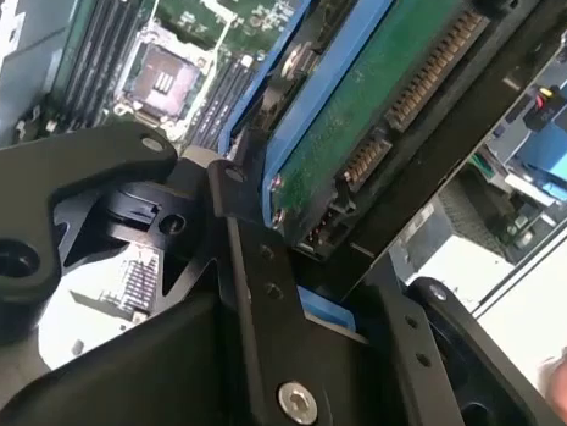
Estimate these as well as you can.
Which is the more distant of the point at column 313, row 404 and the disk at column 370, row 116?
disk at column 370, row 116
Which is closest to the camera between the point at column 192, row 352 and the point at column 156, row 9?
point at column 192, row 352
What's the camera depth reading for the point at column 345, row 336? [mm] No need to be exact. Number only.
98
What's the z-distance of the point at column 221, row 122 from the camera? [mm] No need to be exact. Number only.
475
Based on this photo, what's the distance between the disk at column 370, row 116 and the point at column 313, row 404? [mm] No need to be exact. Number only.
58
What's the depth to the point at column 417, row 60? [mm] No need to be exact. Number only.
92
Let me know whether the point at column 89, row 198 is farther from the camera than 46 mm. Return a boolean.
true
